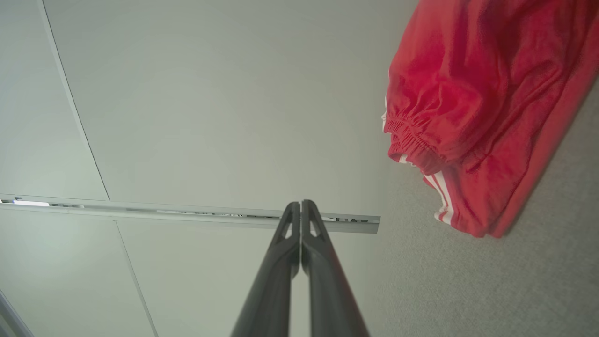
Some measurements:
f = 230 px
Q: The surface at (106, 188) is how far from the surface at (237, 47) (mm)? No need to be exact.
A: 628 mm
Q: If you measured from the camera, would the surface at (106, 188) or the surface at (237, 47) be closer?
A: the surface at (237, 47)
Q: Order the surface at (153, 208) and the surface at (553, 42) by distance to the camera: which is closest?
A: the surface at (553, 42)
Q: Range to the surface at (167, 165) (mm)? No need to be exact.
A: 739 mm
